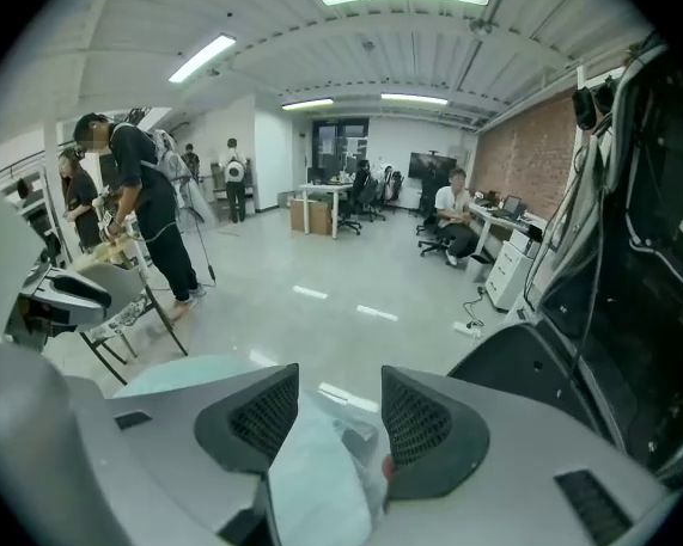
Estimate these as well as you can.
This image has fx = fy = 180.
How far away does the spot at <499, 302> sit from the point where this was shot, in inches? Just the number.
53.7

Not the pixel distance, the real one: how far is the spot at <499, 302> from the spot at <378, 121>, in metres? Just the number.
5.261

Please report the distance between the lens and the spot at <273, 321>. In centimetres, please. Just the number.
121.3

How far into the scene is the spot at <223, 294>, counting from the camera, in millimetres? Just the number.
1434

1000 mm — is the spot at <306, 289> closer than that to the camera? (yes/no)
No

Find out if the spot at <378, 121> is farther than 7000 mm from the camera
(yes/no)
No

